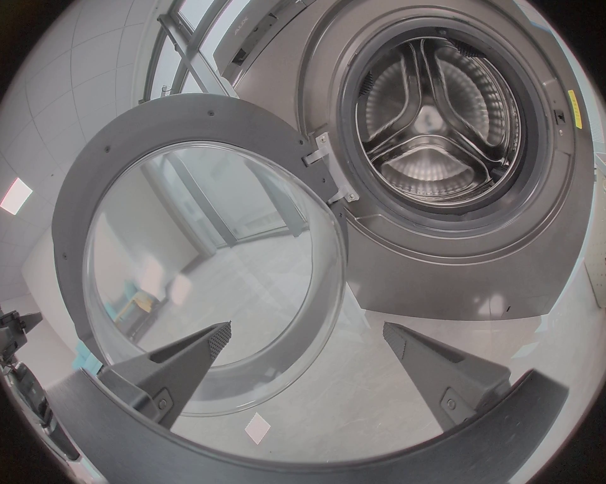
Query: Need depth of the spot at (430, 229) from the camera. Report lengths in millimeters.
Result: Depth: 229 mm.
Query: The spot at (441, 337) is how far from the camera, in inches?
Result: The depth is 12.1 in.
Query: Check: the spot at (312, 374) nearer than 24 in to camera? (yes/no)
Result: yes
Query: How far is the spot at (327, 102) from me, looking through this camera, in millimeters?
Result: About 187 mm.
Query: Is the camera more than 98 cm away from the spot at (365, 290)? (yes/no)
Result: no
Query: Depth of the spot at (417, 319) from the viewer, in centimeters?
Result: It's about 38.8 cm away.
